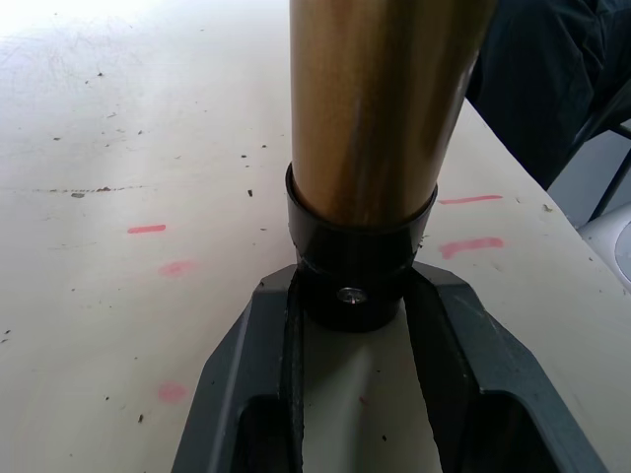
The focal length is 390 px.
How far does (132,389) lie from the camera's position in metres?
0.088

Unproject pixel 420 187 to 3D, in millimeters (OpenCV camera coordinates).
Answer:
(18, -8, 68)

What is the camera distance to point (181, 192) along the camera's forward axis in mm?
134

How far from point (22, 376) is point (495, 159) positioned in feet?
0.560

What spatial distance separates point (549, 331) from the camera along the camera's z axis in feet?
0.342

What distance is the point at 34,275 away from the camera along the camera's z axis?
10.7 centimetres

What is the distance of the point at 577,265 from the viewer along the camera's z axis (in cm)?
12.2

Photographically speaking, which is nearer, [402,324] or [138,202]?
[402,324]

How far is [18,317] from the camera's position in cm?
9.8

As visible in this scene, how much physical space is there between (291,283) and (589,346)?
0.267 ft

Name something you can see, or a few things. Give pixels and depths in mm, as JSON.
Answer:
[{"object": "hand pump", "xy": [375, 99], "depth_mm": 55}]

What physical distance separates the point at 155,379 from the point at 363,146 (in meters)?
0.071

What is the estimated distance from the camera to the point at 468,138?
0.554 feet

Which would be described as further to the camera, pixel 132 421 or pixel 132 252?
pixel 132 252

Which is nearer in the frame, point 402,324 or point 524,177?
point 402,324

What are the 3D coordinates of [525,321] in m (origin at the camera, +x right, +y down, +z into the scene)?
(0.057, 0.023, 0.106)

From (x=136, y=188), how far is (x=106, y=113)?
0.176ft

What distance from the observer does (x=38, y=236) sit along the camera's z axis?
11.7 centimetres
